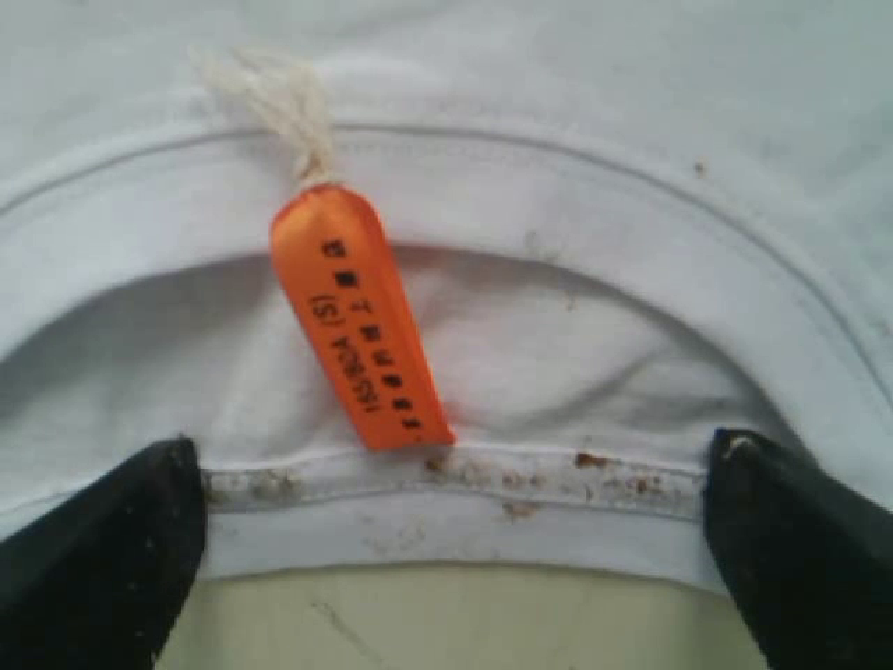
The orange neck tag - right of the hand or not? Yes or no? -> no
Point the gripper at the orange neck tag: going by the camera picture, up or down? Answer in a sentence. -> For the fingers to point right at the orange neck tag, the wrist-cam view says move up.
